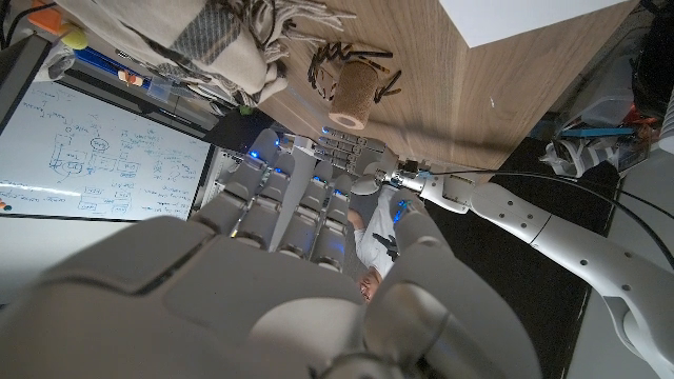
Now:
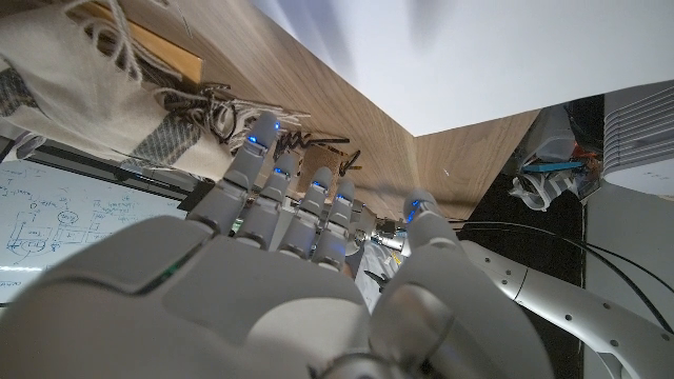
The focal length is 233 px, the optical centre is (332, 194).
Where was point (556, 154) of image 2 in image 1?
[605, 117]
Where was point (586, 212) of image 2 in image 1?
[621, 184]
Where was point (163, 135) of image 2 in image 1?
[204, 24]
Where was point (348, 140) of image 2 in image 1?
[391, 54]
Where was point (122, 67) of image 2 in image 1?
out of view
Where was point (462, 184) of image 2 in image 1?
[505, 120]
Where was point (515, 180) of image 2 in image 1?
[549, 146]
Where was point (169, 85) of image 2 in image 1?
out of view
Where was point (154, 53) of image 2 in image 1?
out of view
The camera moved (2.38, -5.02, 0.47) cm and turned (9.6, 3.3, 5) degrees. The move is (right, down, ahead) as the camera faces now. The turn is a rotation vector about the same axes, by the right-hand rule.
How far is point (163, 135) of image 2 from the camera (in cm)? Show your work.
In image 1: (204, 24)
Lens distortion: small, but non-square pixels can throw off triangulation
Estimated depth: about 25.8 cm
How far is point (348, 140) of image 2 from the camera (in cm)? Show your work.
In image 1: (391, 54)
Lens distortion: small, but non-square pixels can throw off triangulation
Estimated depth: about 32.6 cm
